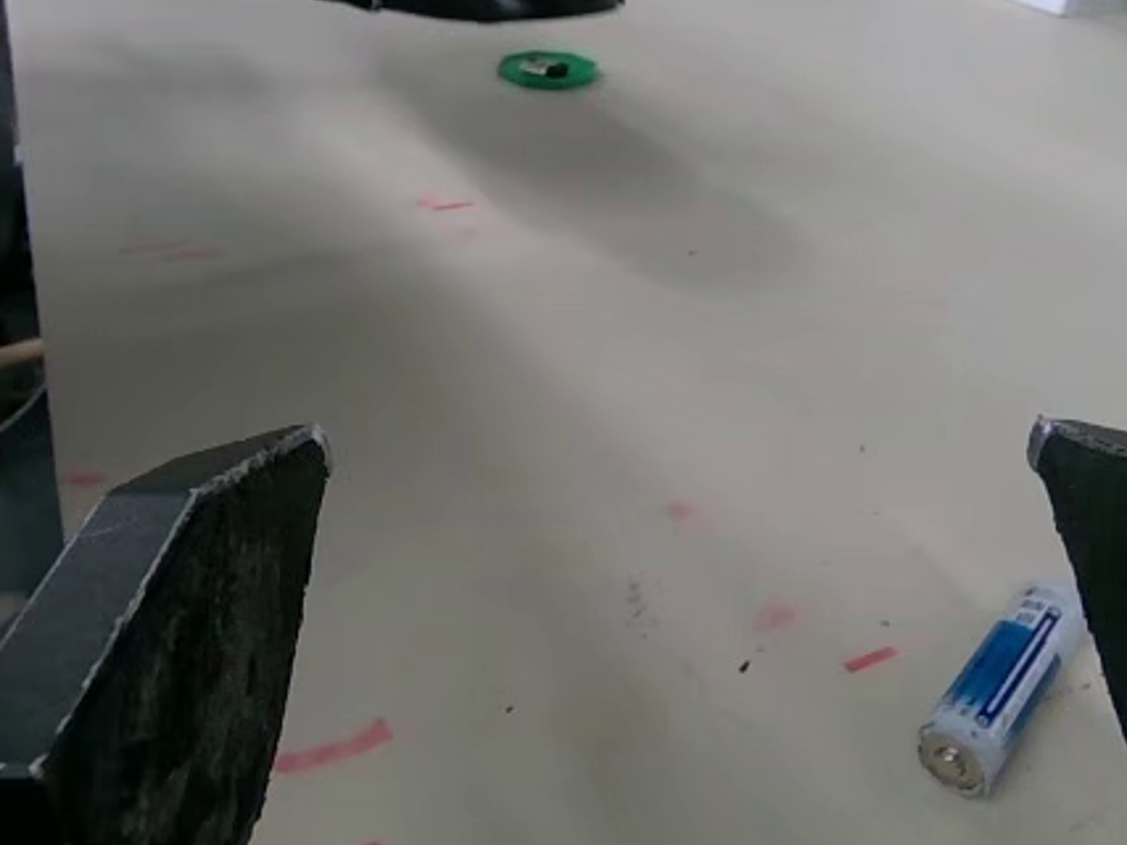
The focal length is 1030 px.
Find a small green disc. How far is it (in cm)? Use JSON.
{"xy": [545, 75], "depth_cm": 48.8}
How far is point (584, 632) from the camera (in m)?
0.195
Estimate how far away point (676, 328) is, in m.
0.294
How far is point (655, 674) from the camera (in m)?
0.187
